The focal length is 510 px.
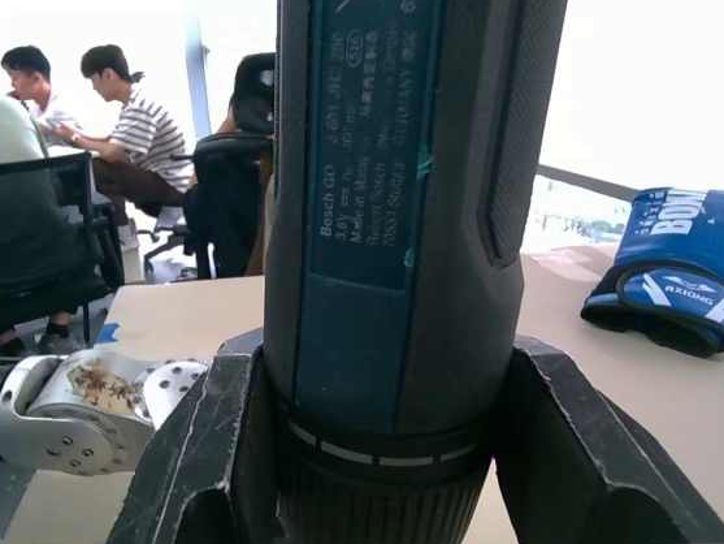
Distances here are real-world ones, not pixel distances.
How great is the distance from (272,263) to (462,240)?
26mm

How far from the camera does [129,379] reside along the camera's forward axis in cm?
25.5

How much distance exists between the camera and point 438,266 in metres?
0.06

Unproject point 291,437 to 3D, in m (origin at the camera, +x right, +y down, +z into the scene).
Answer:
(-0.010, 0.025, 0.076)

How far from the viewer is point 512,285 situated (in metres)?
0.07

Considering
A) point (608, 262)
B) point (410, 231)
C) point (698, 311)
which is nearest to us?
point (410, 231)

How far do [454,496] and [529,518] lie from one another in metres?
0.01

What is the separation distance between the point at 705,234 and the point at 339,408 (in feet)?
2.01

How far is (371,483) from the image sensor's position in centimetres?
7.2

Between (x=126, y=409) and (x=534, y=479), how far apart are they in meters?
0.23

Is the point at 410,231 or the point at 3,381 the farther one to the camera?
the point at 3,381

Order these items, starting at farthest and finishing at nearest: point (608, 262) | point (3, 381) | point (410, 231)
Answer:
point (608, 262) → point (3, 381) → point (410, 231)

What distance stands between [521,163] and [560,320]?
0.52 metres

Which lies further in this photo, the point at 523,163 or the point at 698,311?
the point at 698,311

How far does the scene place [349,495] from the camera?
7.4 centimetres

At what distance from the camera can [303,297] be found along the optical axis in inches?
2.66

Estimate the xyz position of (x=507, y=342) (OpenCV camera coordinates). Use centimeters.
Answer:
(2.0, 1.0, 7.2)

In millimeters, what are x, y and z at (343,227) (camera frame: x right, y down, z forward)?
(-2, -5, 63)

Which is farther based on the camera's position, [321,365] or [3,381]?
[3,381]

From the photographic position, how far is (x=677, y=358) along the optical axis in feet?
1.55

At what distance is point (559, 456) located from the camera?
0.06 meters

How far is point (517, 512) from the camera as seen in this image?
76 millimetres

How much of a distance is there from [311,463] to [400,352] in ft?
0.08
